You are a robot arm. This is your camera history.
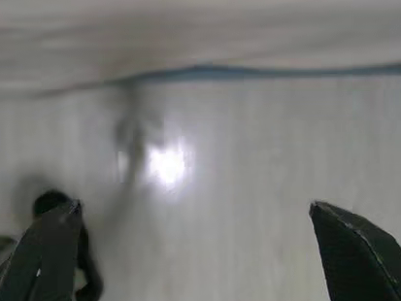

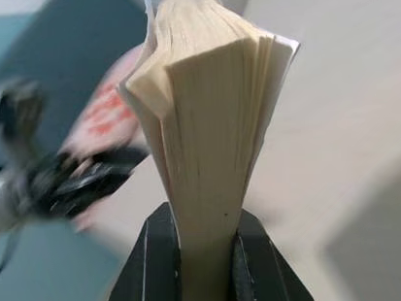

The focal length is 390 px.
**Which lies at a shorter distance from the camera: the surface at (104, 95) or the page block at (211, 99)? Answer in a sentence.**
The page block at (211, 99) sits closer.

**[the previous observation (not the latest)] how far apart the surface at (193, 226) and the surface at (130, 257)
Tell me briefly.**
About 112 mm apart.

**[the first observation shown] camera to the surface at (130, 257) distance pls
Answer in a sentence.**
It's 609 mm away.

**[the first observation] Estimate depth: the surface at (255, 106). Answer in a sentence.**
The surface at (255, 106) sits about 634 mm away.

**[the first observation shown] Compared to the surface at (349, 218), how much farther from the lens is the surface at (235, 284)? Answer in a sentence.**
The surface at (235, 284) is 548 mm farther back.

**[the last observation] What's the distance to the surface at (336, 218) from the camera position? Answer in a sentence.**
It's roughly 364 mm from the lens.

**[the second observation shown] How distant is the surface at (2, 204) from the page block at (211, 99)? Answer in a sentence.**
They're about 356 mm apart.

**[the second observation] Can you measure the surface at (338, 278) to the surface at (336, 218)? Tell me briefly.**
Looks like 58 mm.

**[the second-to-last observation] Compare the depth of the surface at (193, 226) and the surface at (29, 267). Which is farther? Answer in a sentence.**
The surface at (193, 226), it's more distant.

